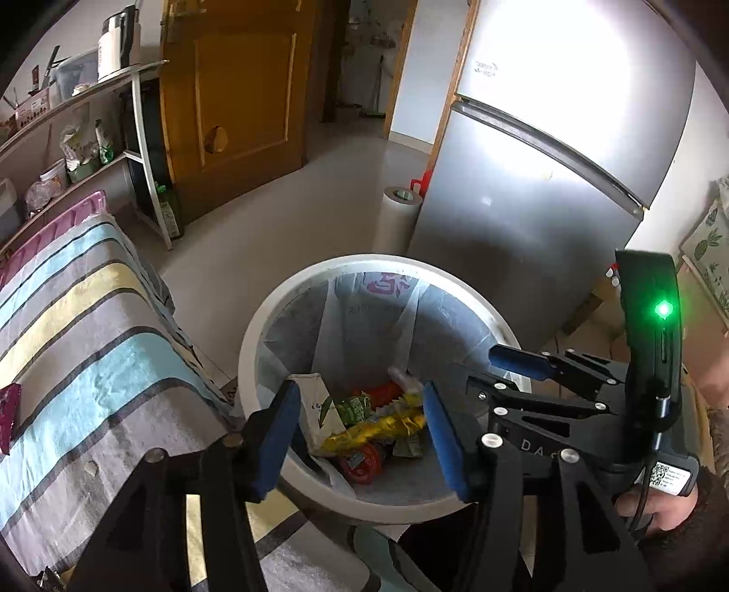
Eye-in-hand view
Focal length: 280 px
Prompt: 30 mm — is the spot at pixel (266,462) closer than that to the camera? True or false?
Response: false

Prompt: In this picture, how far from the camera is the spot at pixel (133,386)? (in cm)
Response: 12.0 cm

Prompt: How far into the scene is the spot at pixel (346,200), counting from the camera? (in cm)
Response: 126.1 cm

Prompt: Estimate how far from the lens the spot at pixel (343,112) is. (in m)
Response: 2.357 m

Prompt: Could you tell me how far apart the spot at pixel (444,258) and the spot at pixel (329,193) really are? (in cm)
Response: 83.3 cm

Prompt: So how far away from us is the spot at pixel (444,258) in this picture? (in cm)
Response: 69.0 cm

